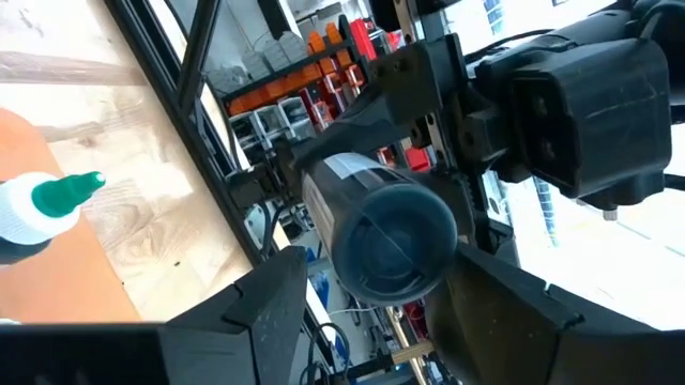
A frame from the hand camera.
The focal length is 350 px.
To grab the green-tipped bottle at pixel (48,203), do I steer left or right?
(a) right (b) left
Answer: (b)
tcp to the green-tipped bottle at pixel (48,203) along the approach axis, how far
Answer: 2.9 cm.
